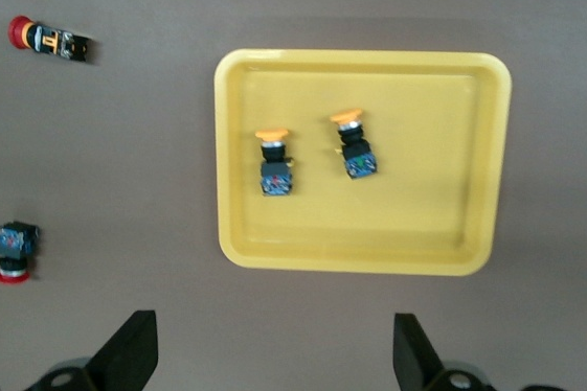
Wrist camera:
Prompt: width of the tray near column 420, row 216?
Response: About 13.1 inches across.

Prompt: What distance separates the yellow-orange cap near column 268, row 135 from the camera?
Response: 18.6 inches.

